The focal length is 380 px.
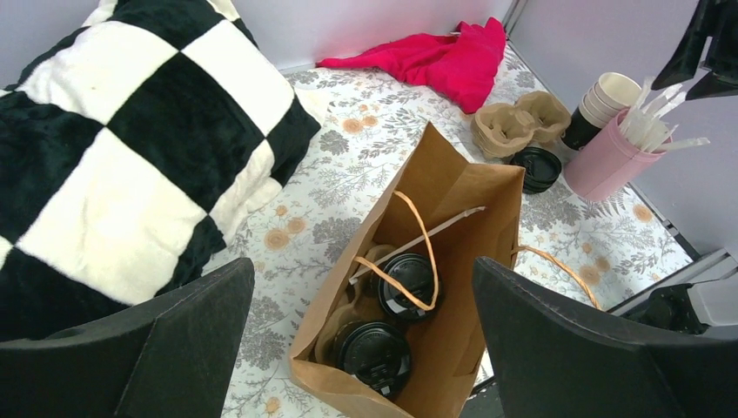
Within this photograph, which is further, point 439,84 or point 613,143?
point 439,84

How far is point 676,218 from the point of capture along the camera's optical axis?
80.9 cm

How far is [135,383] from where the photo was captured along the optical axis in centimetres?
7.2

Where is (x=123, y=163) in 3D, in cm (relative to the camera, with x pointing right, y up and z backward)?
(-28.1, 5.6, -42.0)

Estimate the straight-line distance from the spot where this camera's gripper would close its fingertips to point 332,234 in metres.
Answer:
0.498

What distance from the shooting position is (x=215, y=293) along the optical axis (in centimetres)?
11.0

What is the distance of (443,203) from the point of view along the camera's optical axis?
0.433 meters

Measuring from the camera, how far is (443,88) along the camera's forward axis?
0.823m

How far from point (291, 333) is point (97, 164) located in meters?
0.332

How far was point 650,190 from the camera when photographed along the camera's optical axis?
2.754 feet

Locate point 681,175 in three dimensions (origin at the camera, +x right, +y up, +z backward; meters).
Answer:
(0.650, 0.079, -0.773)

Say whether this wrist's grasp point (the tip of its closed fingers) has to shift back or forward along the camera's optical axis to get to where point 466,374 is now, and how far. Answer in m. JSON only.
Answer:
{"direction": "forward", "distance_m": 0.138}

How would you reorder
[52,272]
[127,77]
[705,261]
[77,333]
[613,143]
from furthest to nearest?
1. [705,261]
2. [613,143]
3. [127,77]
4. [52,272]
5. [77,333]

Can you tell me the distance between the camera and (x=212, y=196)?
505 millimetres

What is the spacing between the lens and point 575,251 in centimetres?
69.7

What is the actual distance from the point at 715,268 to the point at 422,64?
725mm

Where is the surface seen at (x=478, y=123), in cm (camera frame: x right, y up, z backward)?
(20.7, 17.3, -72.1)

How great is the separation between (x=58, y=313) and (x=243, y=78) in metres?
0.369

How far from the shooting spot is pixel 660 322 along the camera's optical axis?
53.3 centimetres

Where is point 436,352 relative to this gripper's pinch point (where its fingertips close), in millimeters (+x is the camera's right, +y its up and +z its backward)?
(70, -126, -239)

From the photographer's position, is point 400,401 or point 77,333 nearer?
point 77,333

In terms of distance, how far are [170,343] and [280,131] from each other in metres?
0.546

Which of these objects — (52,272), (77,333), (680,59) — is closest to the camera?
(77,333)

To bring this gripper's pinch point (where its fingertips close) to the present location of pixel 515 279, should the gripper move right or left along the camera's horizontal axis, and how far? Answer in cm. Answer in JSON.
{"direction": "right", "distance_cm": 4.6}

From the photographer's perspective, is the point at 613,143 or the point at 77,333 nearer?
the point at 77,333

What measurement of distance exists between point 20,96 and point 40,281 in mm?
229

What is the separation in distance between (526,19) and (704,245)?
677 mm
